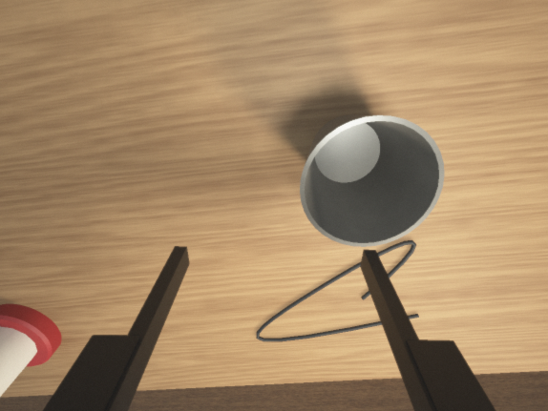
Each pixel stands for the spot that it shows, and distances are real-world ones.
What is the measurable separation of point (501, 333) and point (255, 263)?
30.7 cm

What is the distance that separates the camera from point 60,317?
35.9 centimetres

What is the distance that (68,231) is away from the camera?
30.1cm

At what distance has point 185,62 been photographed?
22.5 cm

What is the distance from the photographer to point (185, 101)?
0.24 m

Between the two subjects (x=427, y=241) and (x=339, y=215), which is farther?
(x=427, y=241)

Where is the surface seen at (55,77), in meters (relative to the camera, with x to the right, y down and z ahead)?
(-0.175, -0.103, 0.234)

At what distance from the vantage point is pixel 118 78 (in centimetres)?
23.3

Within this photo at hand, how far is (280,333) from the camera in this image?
0.36 meters

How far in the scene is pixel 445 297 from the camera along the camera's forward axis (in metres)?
0.32

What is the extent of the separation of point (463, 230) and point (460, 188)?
0.05 m

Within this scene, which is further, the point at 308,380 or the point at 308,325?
the point at 308,380

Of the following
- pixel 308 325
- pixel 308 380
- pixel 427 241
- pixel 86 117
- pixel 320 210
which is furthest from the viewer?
pixel 308 380

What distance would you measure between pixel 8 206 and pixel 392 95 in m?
0.37

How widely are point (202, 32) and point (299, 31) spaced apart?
7.2 centimetres

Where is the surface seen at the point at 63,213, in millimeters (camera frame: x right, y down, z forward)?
(-209, 8, 292)

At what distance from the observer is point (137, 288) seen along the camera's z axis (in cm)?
33.3
